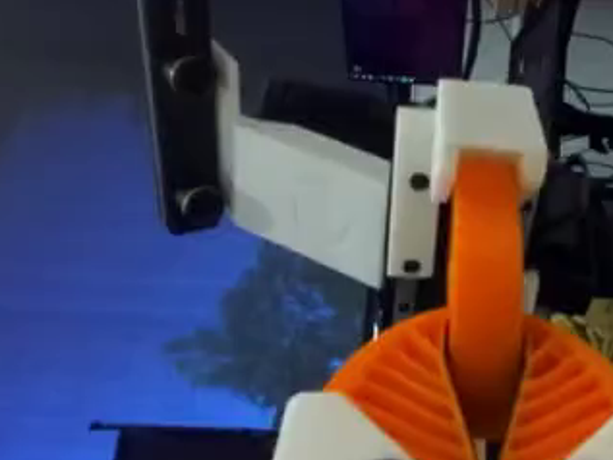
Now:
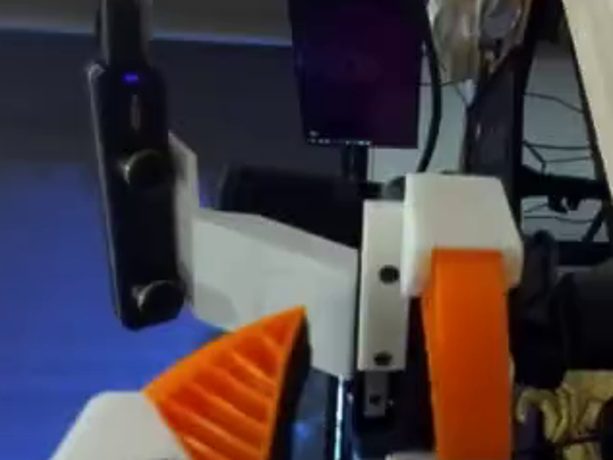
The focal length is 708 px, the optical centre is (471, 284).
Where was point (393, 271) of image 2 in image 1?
[423, 178]
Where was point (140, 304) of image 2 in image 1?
[183, 208]
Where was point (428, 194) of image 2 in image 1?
[458, 98]
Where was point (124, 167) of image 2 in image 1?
[169, 71]
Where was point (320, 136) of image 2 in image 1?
[363, 71]
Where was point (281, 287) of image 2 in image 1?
[317, 196]
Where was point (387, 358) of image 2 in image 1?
[416, 266]
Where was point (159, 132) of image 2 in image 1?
[203, 38]
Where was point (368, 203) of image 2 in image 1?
[401, 110]
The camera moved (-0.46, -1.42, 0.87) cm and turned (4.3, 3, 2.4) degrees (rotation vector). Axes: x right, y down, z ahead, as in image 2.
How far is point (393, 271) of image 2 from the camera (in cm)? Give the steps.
Same point in image 1: (423, 178)
Lens distortion: small
With the camera's turn undone = (423, 178) rotated by (-4.3, -3, -2.4) degrees = (383, 234)
Shift in y = 234 − 271 = -37 px
Pixels from centre = 234 − 284 = -50 px
Depth = (focal length × move down − pixels from centre × move ahead) ÷ shift = (708 × (-1.42) − (-50) × 0.87) ÷ (-37) = (-1005.36 − (-43.5)) ÷ (-37) = -961.86 ÷ (-37) = 26.0 cm
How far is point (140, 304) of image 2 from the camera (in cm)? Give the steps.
Same point in image 1: (183, 208)
Lens distortion: small
With the camera's turn undone = (183, 208) rotated by (-4.3, -3, -2.4) degrees = (138, 273)
Shift in y = 273 − 304 = -31 px
Pixels from centre = 273 − 284 = -11 px
Depth = (focal length × move down − pixels from centre × move ahead) ÷ shift = (708 × (-1.42) − (-11) × 0.87) ÷ (-31) = (-1005.36 − (-9.57)) ÷ (-31) = -995.79 ÷ (-31) = 32.1 cm
